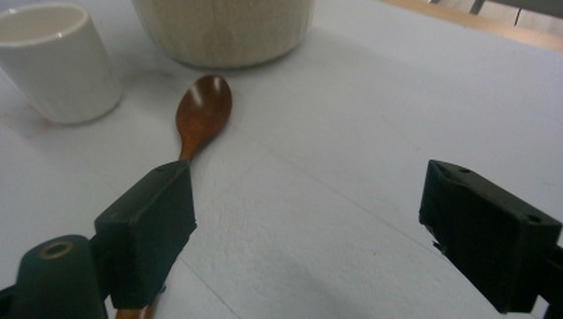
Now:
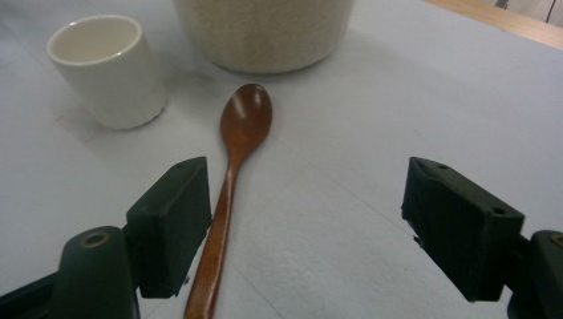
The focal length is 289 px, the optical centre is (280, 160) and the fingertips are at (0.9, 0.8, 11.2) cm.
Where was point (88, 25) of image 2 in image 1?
[30, 14]
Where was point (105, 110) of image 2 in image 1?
[49, 101]
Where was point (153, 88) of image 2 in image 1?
[103, 79]
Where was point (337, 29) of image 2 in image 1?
[298, 21]
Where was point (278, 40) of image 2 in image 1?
[235, 28]
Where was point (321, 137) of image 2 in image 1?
[284, 125]
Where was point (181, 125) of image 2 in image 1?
[136, 120]
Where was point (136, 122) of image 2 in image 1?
[85, 116]
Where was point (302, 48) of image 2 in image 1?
[262, 38]
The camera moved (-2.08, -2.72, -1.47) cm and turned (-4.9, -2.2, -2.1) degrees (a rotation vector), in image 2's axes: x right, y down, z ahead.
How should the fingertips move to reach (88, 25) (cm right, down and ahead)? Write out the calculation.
Match in image 1: (30, 14)
Lens distortion: small
Corrected for the turn = (30, 14) rotated by (4.9, 2.2, 2.1) degrees = (43, -22)
Parallax in y = -22 − 25 = -47 px
Pixels from centre = -22 − 160 = -182 px
Depth = (focal length × move down − pixels from centre × move ahead) / parallax = (289 × (-2.72) − (-182) × (-1.47)) / (-47) = (-786.08 − 267.54) / (-47) = -1053.62 / (-47) = 22.4 cm
Right of the camera ≈ -15.1 cm
Down from the camera ≈ -10.5 cm
Offset = (right, down, depth) − fingertips = (-15.1, -10.5, 22.4) − (0.9, 0.8, 11.2) = (-16.0, -11.3, 11.2) cm
Between the fingers? no
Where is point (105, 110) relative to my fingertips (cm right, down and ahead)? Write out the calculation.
Match in image 1: (49, 101)
Lens distortion: small
Corrected for the turn = (49, 101) rotated by (4.9, 2.2, 2.1) degrees = (65, 69)
Parallax in y = 69 − 110 = -41 px
Pixels from centre = 69 − 160 = -91 px
Depth = (focal length × move down − pixels from centre × move ahead) / parallax = (289 × (-2.72) − (-91) × (-1.47)) / (-41) = (-786.08 − 133.77) / (-41) = -919.85 / (-41) = 22.4 cm
Right of the camera ≈ -13.7 cm
Down from the camera ≈ -3.8 cm
Offset = (right, down, depth) − fingertips = (-13.7, -3.8, 22.4) − (0.9, 0.8, 11.2) = (-14.6, -4.6, 11.2) cm
Between the fingers? no
